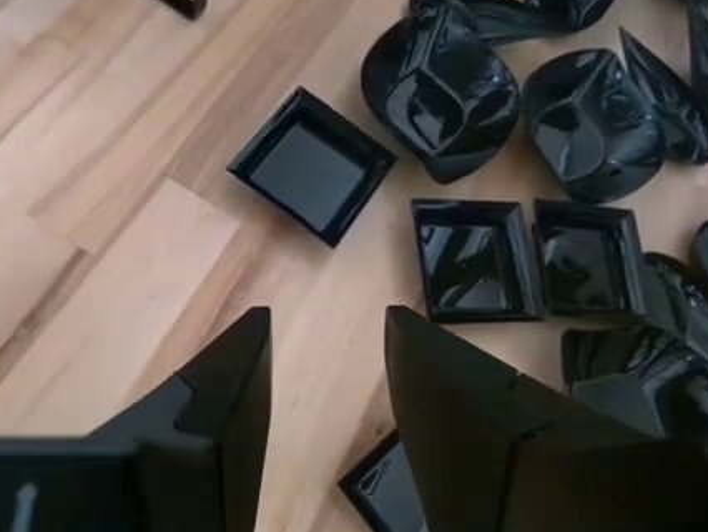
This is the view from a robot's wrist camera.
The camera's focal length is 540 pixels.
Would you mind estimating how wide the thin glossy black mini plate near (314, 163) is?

63 mm

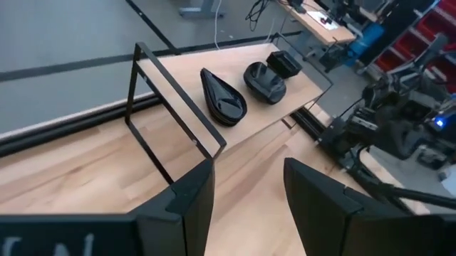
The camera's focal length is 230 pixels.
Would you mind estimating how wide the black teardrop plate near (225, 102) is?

48 mm

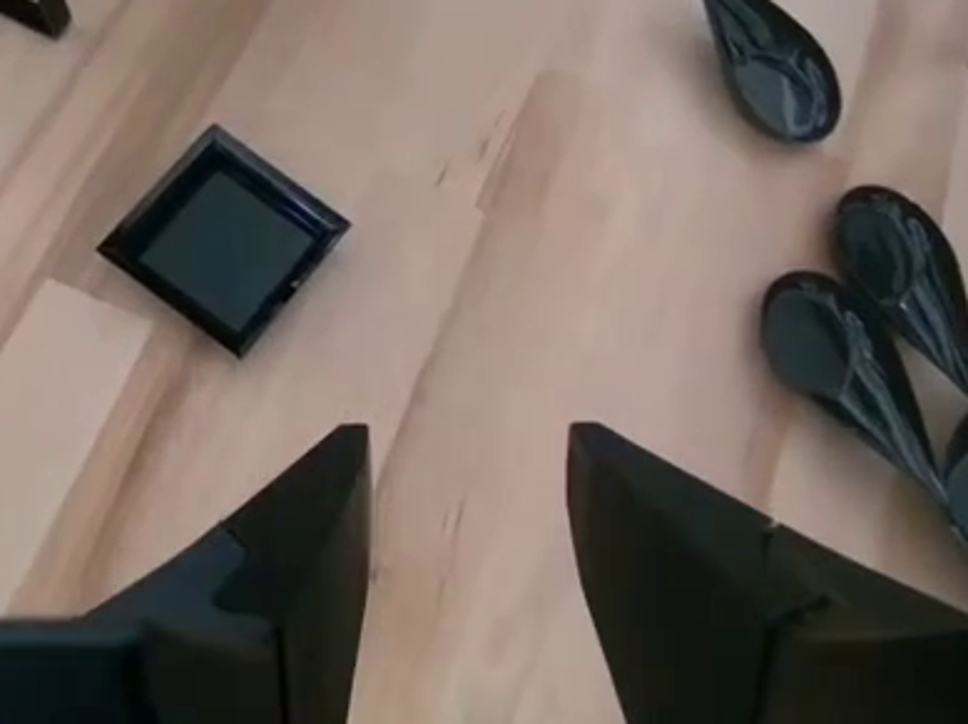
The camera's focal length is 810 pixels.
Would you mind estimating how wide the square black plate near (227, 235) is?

60 mm

